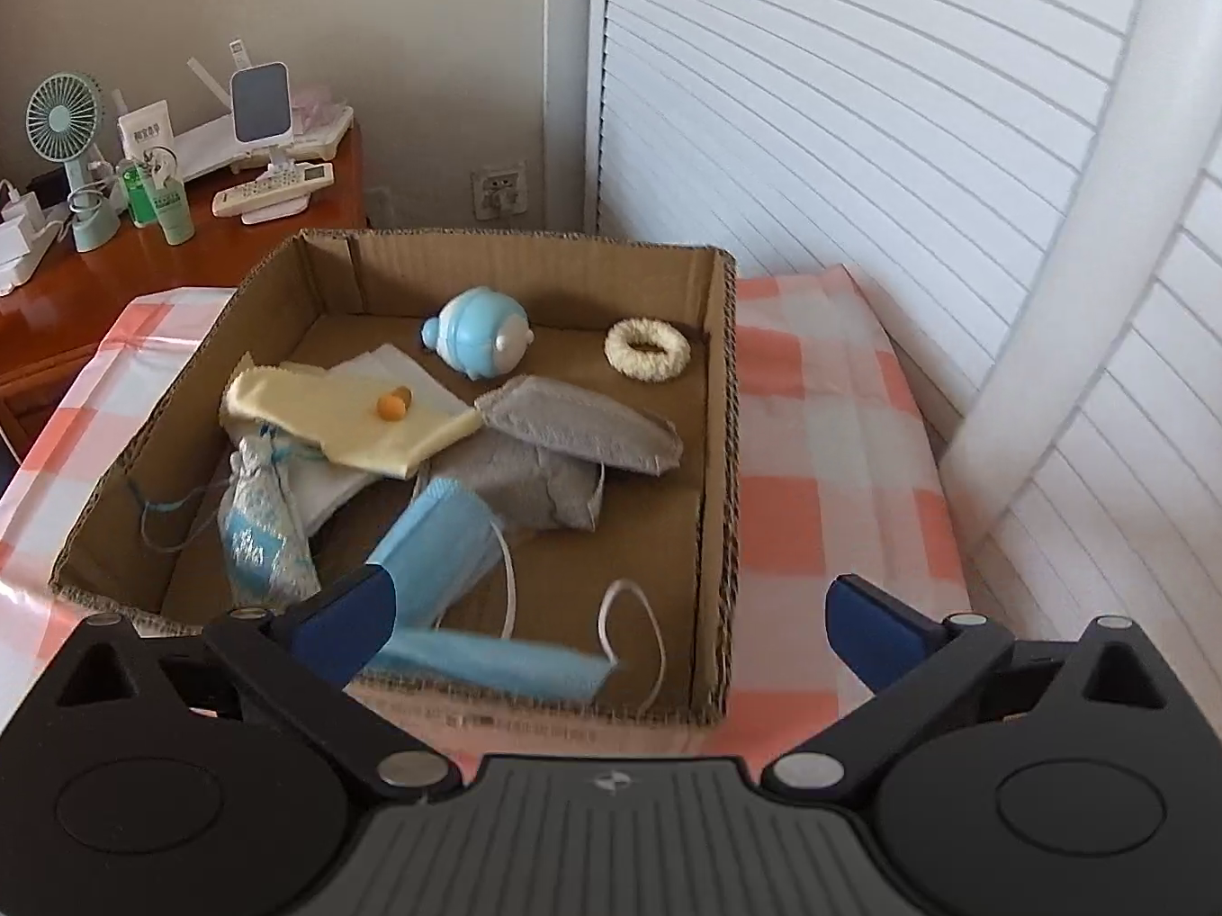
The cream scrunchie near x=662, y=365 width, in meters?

0.044 meters

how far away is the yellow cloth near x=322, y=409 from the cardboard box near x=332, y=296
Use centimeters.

12.6 centimeters

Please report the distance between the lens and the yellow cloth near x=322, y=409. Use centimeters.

27.4 centimeters

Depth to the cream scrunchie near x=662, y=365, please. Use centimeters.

34.0 centimeters

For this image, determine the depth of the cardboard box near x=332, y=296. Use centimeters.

37.1 centimeters

